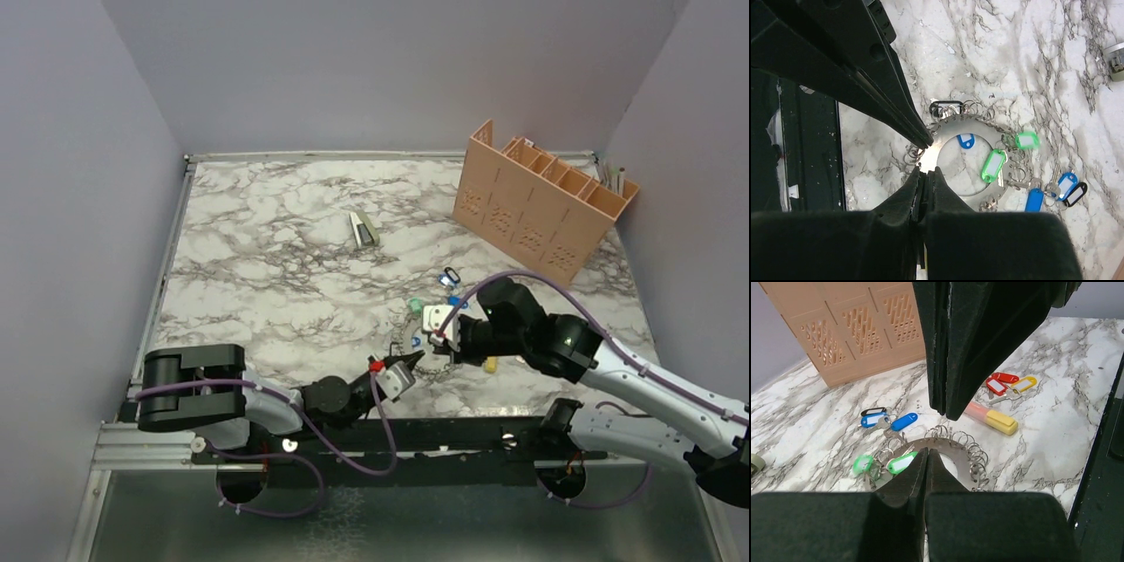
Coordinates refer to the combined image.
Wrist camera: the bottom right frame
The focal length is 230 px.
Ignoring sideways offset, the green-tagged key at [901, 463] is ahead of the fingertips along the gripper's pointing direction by 0.084 meters.
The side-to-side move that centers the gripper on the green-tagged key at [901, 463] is 0.046 meters left.
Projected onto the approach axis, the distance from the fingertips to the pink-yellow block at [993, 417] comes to 0.134 meters.
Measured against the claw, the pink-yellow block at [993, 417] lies right.
